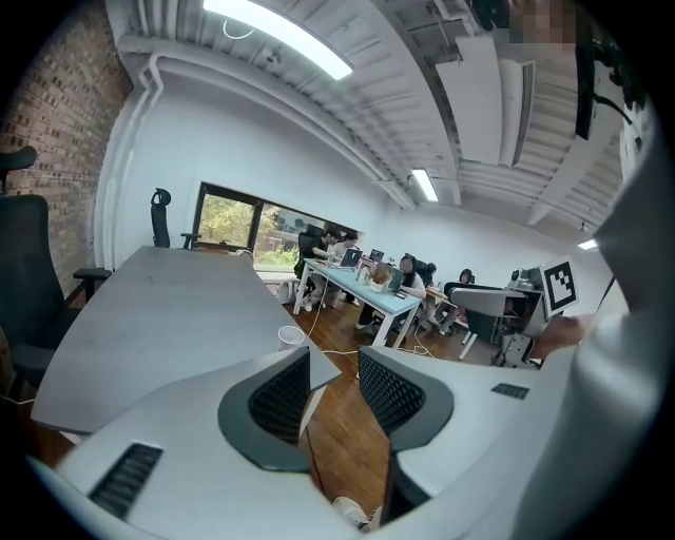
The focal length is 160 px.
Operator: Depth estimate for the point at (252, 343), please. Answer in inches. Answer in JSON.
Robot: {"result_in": 17.4}
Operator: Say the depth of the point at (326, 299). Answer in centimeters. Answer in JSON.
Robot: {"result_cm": 233.9}
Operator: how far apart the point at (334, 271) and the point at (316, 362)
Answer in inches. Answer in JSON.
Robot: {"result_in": 48.6}
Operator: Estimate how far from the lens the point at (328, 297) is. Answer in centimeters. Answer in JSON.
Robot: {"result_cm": 234.4}
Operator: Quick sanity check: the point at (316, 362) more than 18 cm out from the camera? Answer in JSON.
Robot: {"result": true}
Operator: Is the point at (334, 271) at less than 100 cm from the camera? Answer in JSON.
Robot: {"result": false}
